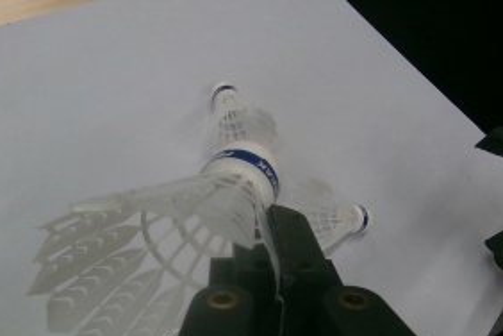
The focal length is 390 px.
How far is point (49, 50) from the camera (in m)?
0.351
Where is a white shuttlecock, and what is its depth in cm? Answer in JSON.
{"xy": [338, 217], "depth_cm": 34.3}
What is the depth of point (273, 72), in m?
0.426
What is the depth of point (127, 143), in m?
0.337
